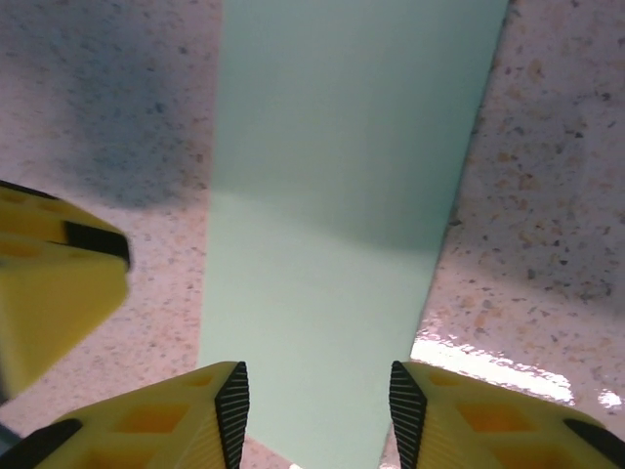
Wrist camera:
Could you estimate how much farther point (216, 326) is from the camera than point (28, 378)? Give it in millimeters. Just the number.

82

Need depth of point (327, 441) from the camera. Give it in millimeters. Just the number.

162

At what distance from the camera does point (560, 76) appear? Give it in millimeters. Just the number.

99

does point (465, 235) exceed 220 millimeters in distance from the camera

No

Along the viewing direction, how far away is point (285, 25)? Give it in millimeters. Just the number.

129

